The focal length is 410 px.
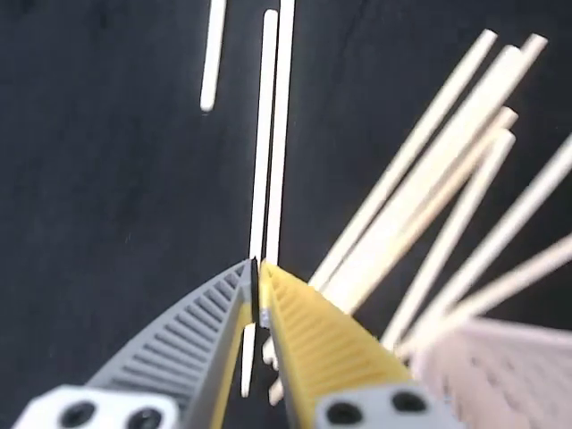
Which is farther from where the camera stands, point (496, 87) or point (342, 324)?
point (496, 87)

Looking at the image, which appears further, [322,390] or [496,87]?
[496,87]

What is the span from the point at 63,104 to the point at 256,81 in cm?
8.9

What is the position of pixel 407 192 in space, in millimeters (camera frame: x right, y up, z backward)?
(64, 8, -200)

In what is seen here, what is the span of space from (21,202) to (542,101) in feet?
0.829

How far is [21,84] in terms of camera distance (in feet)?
0.603

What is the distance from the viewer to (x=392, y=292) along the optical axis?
0.215 meters

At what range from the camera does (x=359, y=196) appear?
200 mm

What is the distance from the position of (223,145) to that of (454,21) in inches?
4.56

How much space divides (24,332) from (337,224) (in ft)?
0.580

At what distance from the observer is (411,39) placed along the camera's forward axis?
181mm

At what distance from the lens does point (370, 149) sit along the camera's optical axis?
0.637 ft

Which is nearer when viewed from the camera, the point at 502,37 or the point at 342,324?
the point at 342,324

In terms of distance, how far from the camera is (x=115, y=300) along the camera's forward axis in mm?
214

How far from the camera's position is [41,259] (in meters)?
0.208

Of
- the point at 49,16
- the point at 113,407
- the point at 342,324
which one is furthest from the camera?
the point at 49,16

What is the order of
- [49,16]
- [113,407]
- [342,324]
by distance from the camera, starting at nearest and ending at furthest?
[113,407] < [342,324] < [49,16]

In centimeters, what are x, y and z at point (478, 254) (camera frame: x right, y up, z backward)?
(10.4, -2.3, -21.0)

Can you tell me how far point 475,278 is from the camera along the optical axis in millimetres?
214

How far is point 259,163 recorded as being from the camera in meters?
0.194

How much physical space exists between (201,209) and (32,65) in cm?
9.8

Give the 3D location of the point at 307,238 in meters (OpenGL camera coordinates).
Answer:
(0.016, -0.015, -0.206)

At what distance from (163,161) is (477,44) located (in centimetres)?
15.3
